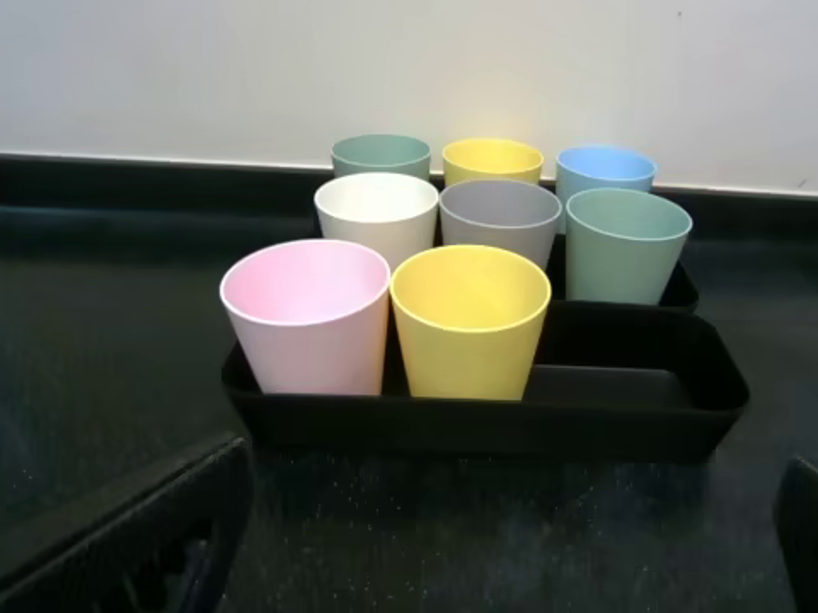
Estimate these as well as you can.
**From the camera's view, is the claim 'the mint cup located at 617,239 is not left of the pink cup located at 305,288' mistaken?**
no

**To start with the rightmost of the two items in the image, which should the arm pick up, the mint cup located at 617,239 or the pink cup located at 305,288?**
the mint cup

